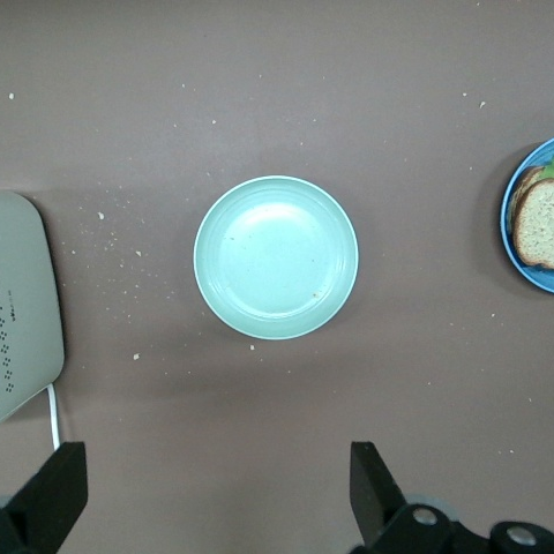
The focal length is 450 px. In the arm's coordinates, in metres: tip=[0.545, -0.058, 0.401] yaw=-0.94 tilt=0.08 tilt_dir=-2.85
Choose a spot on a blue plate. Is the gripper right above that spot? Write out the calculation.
Blue plate: at (276, 242)
Spot straight below the gripper: (248, 279)
Gap right in the image: about 0.035 m
Gap up in the image: about 0.045 m
Image right, in the arm's axes = (cos(yaw), sin(yaw)) = (cos(-0.94), sin(-0.94)) = (0.590, -0.808)
Image up, in the arm's axes = (-sin(yaw), cos(yaw)) = (0.808, 0.590)
Move = gap right * image right + gap up * image up = 0.035 * (0.590, -0.808) + 0.045 * (0.808, 0.590) = (0.057, -0.002) m
Goal = tip + move = (0.545, -0.058) + (0.057, -0.002) = (0.602, -0.060) m
Distance to move = sqrt(0.057^2 + (-0.002)^2) = 0.057 m
Lined up (within 0.02 m)? 0.057 >= 0.02, so no
